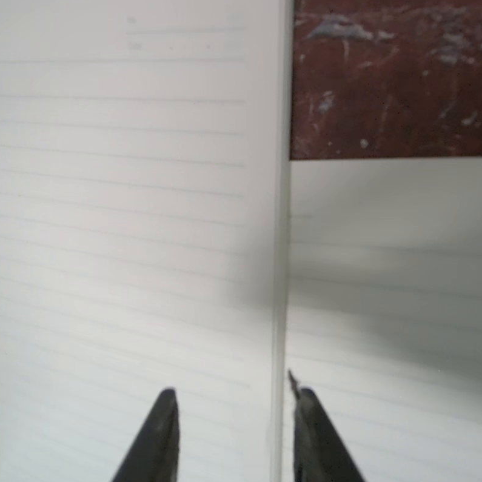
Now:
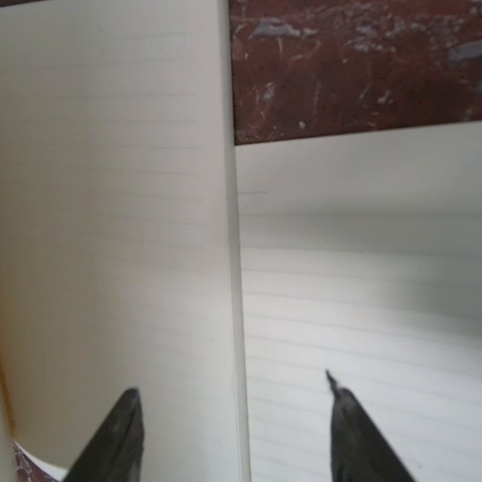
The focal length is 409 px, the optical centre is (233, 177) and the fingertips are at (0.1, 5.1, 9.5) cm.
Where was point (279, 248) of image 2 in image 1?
[334, 282]
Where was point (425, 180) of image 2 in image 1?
out of view
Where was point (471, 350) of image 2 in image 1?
out of view
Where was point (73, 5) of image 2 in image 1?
out of view
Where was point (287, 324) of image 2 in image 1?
[336, 368]
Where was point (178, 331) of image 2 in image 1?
[206, 373]
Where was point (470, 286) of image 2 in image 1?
out of view
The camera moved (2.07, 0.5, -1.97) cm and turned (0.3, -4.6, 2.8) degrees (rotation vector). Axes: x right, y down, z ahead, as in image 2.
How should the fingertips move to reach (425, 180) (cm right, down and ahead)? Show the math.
Same point in image 1: out of view, so can't triangulate
Depth by eye ≈ 10.6 cm
Right of the camera = (x - centre x) × depth / focal length = (425 - 233) × 10.6 / 409 = 5.0 cm
Down from the camera = (y - centre y) × depth / focal length = (180 - 177) × 10.6 / 409 = 0.1 cm
Offset = (right, down, depth) - fingertips = (5.0, 0.1, 10.6) - (0.1, 5.1, 9.5) = (4.9, -5.0, 1.1) cm
If I closed now, would that point be between the fingertips? no
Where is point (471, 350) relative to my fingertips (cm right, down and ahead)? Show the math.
Same point in image 1: out of view, so can't triangulate
Depth by eye ≈ 11.0 cm
Right of the camera ≈ 6.4 cm
Down from the camera ≈ 4.3 cm
Offset = (right, down, depth) - fingertips = (6.4, 4.3, 11.0) - (0.1, 5.1, 9.5) = (6.3, -0.8, 1.5) cm
If I closed now, would that point be between the fingertips? no
